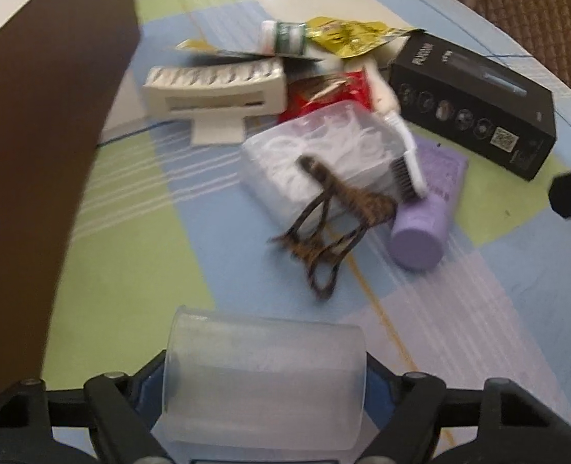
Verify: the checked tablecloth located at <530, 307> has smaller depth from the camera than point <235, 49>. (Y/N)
Y
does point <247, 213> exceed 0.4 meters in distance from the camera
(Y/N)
N
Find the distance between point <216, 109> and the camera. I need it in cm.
Close to 22.8 centimeters.
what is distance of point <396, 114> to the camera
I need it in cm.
Around 22.3 centimeters.
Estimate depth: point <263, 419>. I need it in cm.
Its depth is about 11.1 centimeters.
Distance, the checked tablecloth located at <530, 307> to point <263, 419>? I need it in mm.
I get 166 millimeters.
